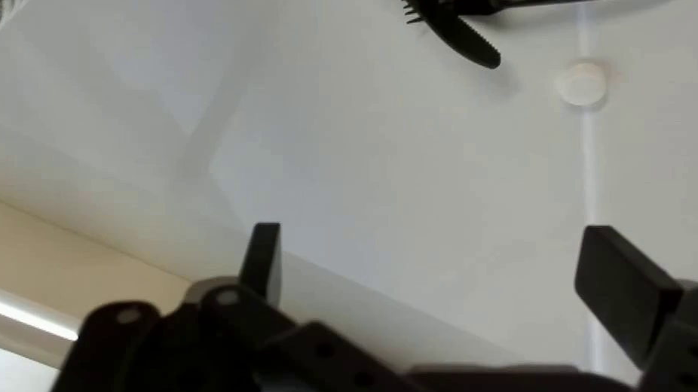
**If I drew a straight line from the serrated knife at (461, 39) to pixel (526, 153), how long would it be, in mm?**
~129 millimeters

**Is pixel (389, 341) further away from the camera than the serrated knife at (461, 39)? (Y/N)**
Y

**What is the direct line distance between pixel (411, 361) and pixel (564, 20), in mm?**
~612 millimeters

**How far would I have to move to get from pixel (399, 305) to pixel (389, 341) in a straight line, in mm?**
~122 millimeters

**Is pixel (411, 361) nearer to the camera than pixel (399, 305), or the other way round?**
Pixel (399, 305)

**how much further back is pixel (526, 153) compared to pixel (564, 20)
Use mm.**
~95 millimeters

